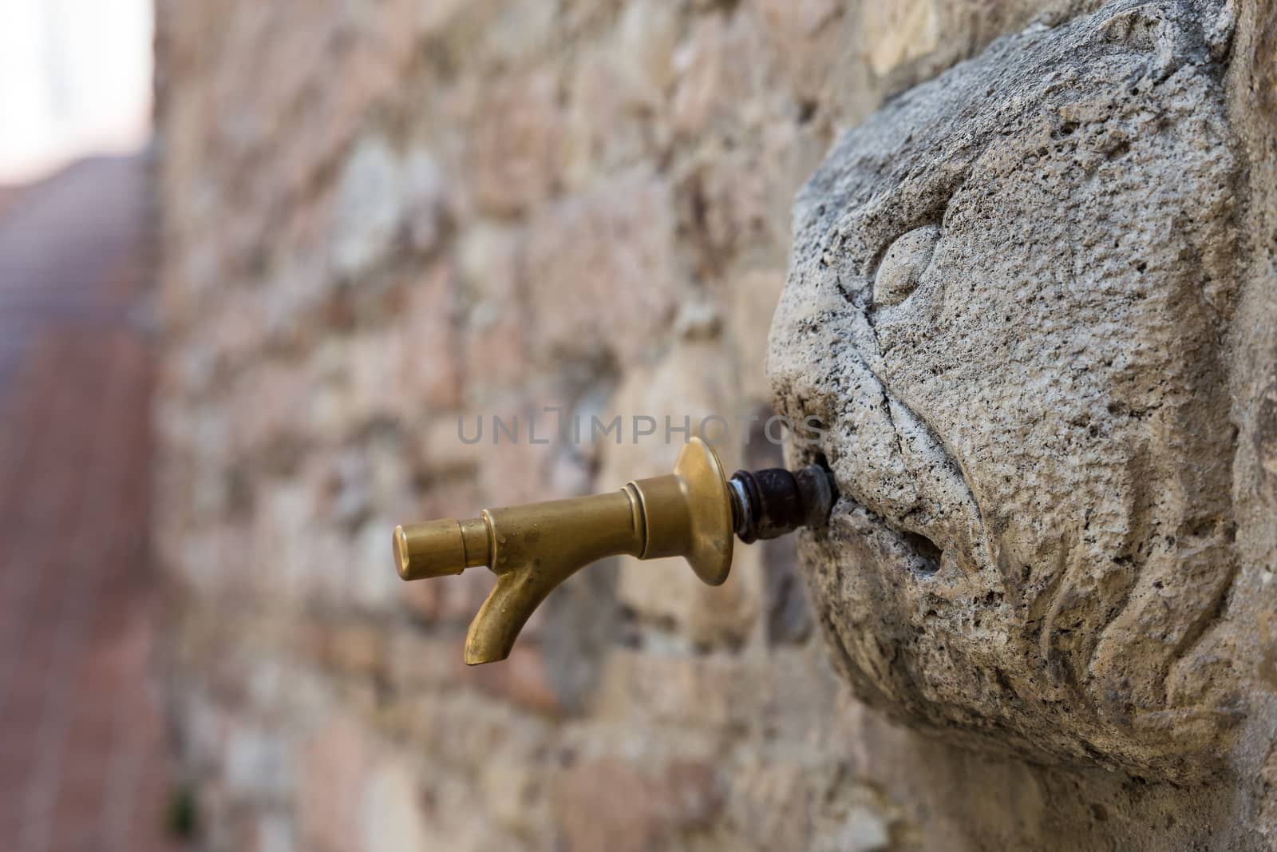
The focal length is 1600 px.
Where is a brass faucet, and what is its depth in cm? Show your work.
Position in the image: (610, 529)
Endpoints: (406, 579), (828, 483)
Size in pixels = √((828 - 406)² + (579 - 483)²) = 433 px
Actual size ≈ 14.8 cm
Distance from the camera = focal length × actual size / size in pixels = 1600 × 14.8 / 433 = 54.7 cm
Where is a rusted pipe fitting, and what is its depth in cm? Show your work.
Position in the image: (779, 501)
Endpoints: (732, 510), (836, 489)
Size in pixels = √((836 - 732)² + (510 - 489)²) = 106 px
Actual size ≈ 3.6 cm
Distance from the camera = focal length × actual size / size in pixels = 1600 × 3.6 / 106 = 54.3 cm
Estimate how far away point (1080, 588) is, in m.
0.483
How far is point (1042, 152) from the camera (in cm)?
48.8
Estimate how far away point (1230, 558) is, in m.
0.470
